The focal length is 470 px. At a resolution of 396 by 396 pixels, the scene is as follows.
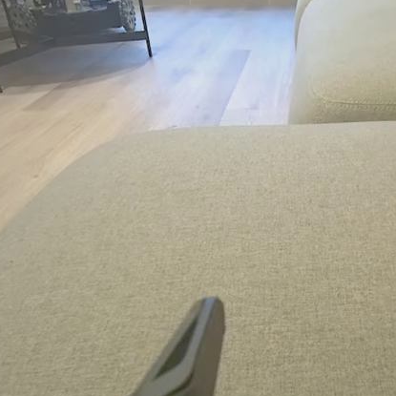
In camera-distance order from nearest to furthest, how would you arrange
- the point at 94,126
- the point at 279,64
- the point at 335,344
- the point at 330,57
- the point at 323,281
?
the point at 335,344
the point at 323,281
the point at 330,57
the point at 94,126
the point at 279,64

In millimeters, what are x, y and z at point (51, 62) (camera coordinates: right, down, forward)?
(-654, -618, 2498)

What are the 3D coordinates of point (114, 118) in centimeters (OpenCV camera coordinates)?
(-27.2, -26.7, 176.7)

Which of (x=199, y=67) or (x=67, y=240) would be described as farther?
(x=199, y=67)

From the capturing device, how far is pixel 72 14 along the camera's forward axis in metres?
2.830

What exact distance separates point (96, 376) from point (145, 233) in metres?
0.122

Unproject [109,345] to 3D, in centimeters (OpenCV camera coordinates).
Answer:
(-4.6, 7.8, 25.5)

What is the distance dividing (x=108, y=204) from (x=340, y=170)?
188mm

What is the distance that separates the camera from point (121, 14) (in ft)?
9.430

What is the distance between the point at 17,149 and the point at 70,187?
3.994 feet

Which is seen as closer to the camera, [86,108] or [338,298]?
[338,298]

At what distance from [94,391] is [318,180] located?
0.227m

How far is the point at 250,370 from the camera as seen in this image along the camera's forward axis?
0.222 meters

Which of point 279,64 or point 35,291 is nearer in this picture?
point 35,291

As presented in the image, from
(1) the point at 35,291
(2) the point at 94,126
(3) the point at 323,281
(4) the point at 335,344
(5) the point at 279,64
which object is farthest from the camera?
(5) the point at 279,64

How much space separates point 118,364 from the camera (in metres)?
0.243

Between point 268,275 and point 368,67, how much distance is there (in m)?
0.578

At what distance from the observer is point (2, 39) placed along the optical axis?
9.422ft

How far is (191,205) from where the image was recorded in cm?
36.7

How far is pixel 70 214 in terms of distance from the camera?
1.314 ft

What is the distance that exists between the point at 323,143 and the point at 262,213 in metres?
0.142

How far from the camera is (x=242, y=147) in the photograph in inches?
18.12

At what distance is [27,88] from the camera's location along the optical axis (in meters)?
2.156
